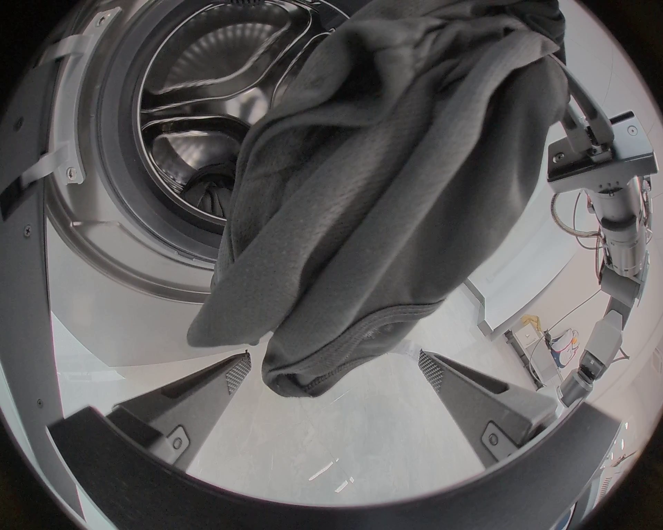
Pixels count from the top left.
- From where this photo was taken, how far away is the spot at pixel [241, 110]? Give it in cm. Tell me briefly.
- From the viewpoint of this photo, the spot at pixel [241, 110] is 26.2 cm away.
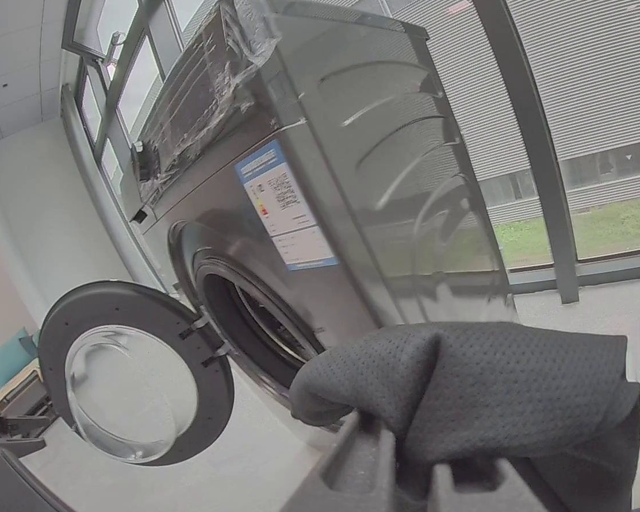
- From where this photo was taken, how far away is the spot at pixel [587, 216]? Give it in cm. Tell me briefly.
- From the viewpoint of this photo, the spot at pixel [587, 216] is 68.2 cm away.
